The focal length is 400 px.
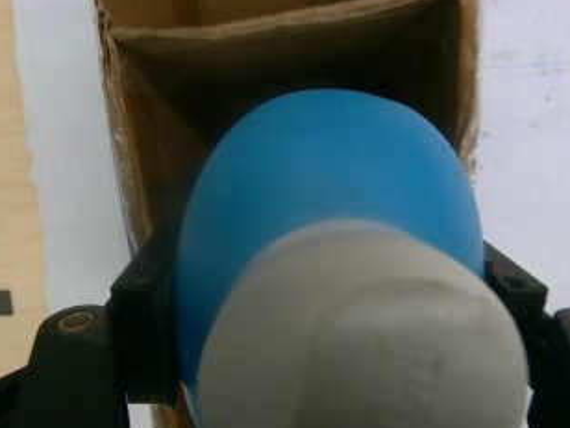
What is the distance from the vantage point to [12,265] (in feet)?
0.99

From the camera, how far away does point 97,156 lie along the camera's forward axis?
28.1cm

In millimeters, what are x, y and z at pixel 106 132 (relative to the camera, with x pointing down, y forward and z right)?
(-57, 278, -126)

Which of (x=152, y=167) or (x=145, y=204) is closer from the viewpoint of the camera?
(x=145, y=204)

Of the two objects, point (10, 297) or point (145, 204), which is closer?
point (145, 204)

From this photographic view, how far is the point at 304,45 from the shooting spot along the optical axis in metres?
0.14

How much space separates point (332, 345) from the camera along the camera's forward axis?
5.3 cm

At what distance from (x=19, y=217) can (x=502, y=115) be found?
0.35 metres

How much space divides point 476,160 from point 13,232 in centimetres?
34.2

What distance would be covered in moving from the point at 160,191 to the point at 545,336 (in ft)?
0.32

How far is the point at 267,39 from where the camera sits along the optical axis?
12.3cm

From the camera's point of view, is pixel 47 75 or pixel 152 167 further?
pixel 47 75

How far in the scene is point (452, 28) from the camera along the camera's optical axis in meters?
0.11

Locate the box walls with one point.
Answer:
(154, 169)

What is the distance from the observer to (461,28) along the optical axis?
10.7 cm

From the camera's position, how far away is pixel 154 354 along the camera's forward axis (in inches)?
2.87

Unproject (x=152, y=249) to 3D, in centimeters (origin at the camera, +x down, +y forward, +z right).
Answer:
(0.8, 8.5, -2.8)

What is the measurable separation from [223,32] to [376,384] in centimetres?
9.8
